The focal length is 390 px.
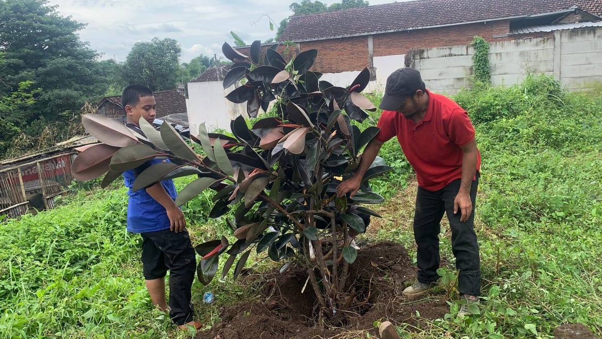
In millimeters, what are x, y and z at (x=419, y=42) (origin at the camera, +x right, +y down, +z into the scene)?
(5633, -6026, 18682)

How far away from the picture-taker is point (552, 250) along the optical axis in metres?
2.78

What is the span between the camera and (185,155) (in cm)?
181

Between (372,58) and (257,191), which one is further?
(372,58)

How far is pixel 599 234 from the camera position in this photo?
2.92 meters

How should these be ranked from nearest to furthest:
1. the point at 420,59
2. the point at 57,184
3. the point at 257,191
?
1. the point at 257,191
2. the point at 420,59
3. the point at 57,184

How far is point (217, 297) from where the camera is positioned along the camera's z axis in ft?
9.03

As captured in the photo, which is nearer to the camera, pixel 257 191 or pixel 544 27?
pixel 257 191

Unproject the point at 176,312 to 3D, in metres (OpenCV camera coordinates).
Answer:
(-0.78, 0.89, 2.45)

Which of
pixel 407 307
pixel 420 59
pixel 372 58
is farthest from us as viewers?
pixel 372 58

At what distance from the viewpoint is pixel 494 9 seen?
17711 mm

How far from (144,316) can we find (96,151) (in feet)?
4.29

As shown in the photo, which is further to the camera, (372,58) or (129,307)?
(372,58)

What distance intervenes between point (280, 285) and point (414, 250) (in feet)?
3.51

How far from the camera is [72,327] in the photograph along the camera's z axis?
8.28 feet

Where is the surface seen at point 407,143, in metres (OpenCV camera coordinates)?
(0.63, -0.15, 2.32)

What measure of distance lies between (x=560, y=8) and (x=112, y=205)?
18778mm

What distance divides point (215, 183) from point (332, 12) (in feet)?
72.4

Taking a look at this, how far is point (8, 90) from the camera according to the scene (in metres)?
20.1

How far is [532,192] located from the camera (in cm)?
377

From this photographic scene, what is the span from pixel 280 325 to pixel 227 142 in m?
1.10

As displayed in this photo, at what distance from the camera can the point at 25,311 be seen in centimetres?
276

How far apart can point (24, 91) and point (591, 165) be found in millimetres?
24342
